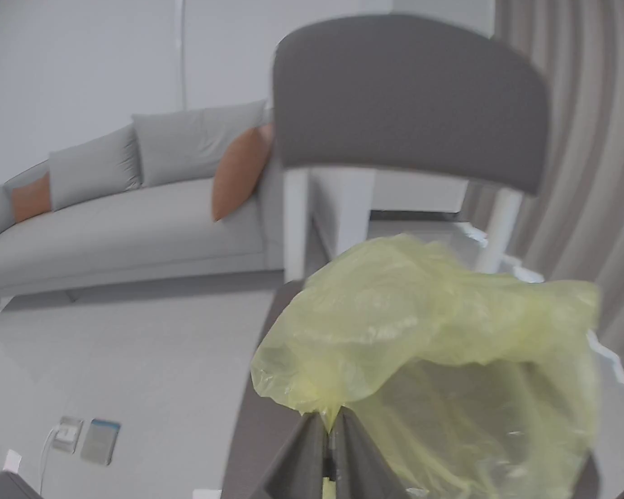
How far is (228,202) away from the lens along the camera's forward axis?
2.455ft

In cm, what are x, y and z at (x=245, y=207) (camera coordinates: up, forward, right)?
(14.8, 81.0, -23.1)

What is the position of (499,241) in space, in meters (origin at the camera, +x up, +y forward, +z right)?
(0.025, 0.342, 0.325)

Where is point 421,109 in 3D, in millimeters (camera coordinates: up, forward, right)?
(173, 251, 128)

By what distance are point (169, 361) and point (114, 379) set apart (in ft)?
0.719

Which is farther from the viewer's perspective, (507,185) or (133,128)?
(133,128)

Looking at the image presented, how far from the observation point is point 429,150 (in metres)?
0.267

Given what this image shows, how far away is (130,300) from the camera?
95.2 cm

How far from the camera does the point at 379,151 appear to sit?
0.278 meters

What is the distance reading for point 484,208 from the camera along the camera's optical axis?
1591 millimetres

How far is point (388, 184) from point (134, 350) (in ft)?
5.711

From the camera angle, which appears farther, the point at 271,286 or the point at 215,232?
the point at 271,286

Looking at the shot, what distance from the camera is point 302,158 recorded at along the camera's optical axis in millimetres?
299

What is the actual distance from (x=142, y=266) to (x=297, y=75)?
36.70 inches

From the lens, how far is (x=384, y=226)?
5.520 ft

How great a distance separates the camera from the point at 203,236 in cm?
82.5

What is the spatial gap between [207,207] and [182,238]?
0.147m

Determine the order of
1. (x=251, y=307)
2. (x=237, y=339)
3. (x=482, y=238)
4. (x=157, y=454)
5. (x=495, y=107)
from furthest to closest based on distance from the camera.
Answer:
(x=482, y=238) → (x=251, y=307) → (x=237, y=339) → (x=157, y=454) → (x=495, y=107)

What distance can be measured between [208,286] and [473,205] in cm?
198.9

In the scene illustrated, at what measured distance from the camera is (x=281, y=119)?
28.5cm

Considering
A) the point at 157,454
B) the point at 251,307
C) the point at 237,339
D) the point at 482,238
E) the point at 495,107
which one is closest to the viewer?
the point at 495,107

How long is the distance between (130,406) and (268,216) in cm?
78.5

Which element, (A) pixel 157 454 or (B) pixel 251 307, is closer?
(A) pixel 157 454
